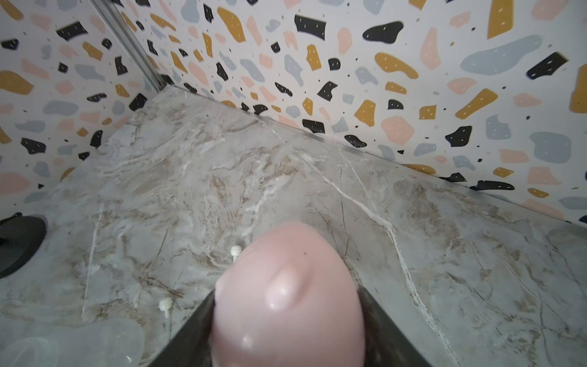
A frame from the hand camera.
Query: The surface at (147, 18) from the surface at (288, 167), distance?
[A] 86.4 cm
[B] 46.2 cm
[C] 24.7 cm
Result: B
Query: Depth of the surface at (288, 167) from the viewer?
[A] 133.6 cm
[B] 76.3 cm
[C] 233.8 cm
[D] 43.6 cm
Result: D
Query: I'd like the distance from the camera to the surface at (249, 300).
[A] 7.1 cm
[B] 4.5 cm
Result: A
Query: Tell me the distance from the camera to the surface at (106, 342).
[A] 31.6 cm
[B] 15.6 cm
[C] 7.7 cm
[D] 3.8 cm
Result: A
